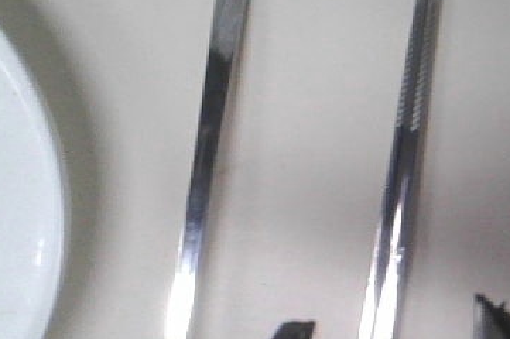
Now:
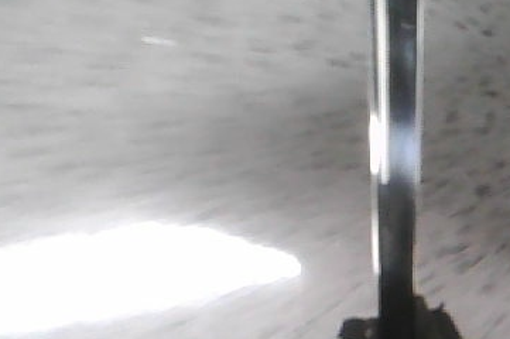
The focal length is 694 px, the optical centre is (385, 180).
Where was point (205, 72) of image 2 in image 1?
out of view
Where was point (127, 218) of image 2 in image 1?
out of view
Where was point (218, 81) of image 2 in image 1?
out of view
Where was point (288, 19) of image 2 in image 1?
out of view
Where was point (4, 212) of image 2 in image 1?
out of view
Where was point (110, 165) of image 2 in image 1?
out of view
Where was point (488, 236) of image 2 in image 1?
out of view
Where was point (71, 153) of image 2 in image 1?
out of view
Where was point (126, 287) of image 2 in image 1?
out of view
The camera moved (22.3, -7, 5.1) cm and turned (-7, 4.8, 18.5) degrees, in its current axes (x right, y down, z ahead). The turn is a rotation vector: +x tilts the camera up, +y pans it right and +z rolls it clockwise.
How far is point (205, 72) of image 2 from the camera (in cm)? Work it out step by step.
Match in image 1: out of view, so can't triangulate
Depth ≈ 16.3 cm
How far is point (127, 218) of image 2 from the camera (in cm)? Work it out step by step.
Match in image 1: out of view, so can't triangulate
Depth ≈ 16.9 cm
